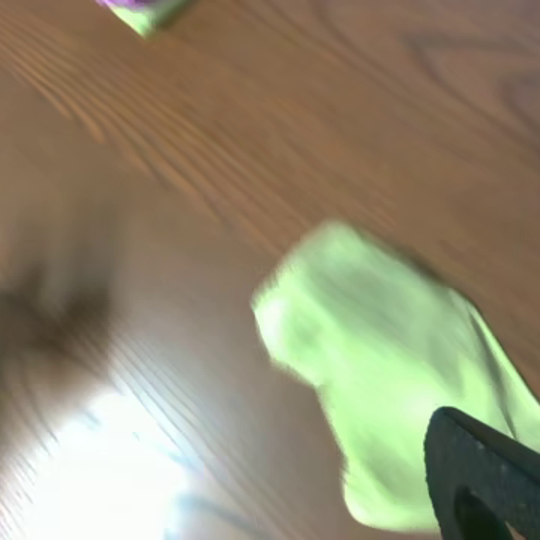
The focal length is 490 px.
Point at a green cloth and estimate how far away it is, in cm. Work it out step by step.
Pixel: (372, 330)
Edges: (324, 411), (479, 314)
Size in pixels = √((479 - 324)² + (411 - 314)²) = 183 px
Physical size ≈ 14.4 cm
Distance = focal length · physical size / size in pixels = 490 · 14.4 / 183 = 38.6 cm
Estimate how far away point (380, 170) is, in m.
0.432
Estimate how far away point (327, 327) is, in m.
0.409
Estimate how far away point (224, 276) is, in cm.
44.9
